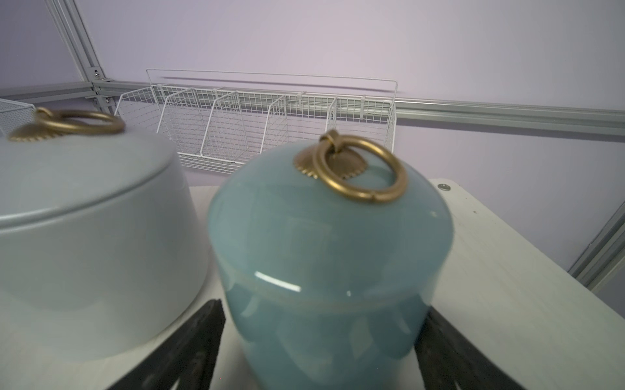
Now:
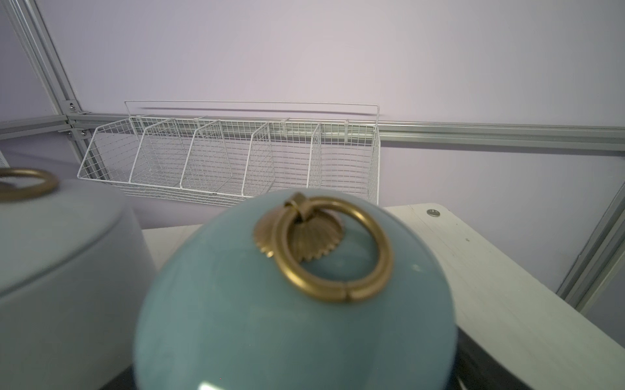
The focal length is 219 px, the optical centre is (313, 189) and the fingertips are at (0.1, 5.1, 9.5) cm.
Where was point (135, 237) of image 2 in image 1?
[181, 180]
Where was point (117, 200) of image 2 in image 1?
[169, 146]
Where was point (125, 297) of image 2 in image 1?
[174, 230]
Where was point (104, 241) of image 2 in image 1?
[164, 176]
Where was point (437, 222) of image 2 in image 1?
[446, 195]
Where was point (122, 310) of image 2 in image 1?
[175, 236]
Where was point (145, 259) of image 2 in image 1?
[188, 203]
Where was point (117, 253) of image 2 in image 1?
[169, 191]
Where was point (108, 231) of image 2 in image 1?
[166, 169]
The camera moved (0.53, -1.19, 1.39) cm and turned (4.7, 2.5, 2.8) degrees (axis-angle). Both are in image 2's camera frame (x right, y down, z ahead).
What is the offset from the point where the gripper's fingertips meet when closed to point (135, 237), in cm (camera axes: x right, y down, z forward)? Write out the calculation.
Same point in image 1: (181, 180)
Lens distortion: small
Without the rotation = (181, 180) rotated by (-4.7, -2.5, -2.8) degrees = (168, 205)
Shift in x = 168 - 135 = 33 px
Pixels from centre = 168 - 313 = -145 px
Depth = (focal length × move right - pixels from centre × move ahead) / shift = (219 × 0.53 - (-145) × 1.39) / 33 = (116.07 - (-201.55)) / 33 = 317.62 / 33 = 9.6 cm
Right of the camera = (x - centre x) × depth / focal length = (135 - 313) × 9.6 / 219 = -7.8 cm
Down from the camera = (y - centre y) × depth / focal length = (237 - 189) × 9.6 / 219 = 2.1 cm
Offset = (right, down, depth) - fingertips = (-7.8, 2.1, 9.6) - (0.1, 5.1, 9.5) = (-7.9, -3.0, 0.1) cm
Is that point where the fingertips would close? no
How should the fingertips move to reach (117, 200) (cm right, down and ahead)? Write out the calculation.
Same point in image 1: (169, 146)
Lens distortion: small
Without the rotation = (169, 146) rotated by (-4.7, -2.5, -2.8) degrees = (155, 171)
Shift in x = 155 - 117 = 38 px
Pixels from centre = 155 - 313 = -158 px
Depth = (focal length × move right - pixels from centre × move ahead) / shift = (219 × 0.53 - (-158) × 1.39) / 38 = (116.07 - (-219.62)) / 38 = 335.69 / 38 = 8.8 cm
Right of the camera = (x - centre x) × depth / focal length = (117 - 313) × 8.8 / 219 = -7.9 cm
Down from the camera = (y - centre y) × depth / focal length = (200 - 189) × 8.8 / 219 = 0.4 cm
Offset = (right, down, depth) - fingertips = (-7.9, 0.4, 8.8) - (0.1, 5.1, 9.5) = (-8.0, -4.7, -0.7) cm
Is that point where the fingertips would close? no
